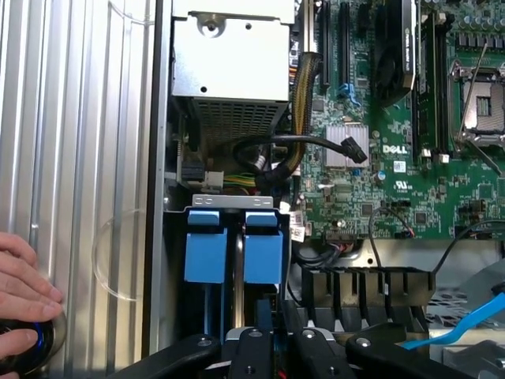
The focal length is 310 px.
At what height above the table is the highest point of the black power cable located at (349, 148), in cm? 10.4 centimeters
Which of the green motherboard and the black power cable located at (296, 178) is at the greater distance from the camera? the green motherboard
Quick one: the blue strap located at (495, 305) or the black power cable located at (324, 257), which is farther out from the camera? the black power cable
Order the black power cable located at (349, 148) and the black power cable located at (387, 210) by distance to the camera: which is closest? the black power cable located at (349, 148)
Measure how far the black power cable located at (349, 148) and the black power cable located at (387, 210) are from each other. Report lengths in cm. 10.3 centimeters
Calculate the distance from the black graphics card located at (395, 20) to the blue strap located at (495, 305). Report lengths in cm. 23.7 centimeters
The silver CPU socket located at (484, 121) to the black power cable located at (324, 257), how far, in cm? 22.9 centimeters
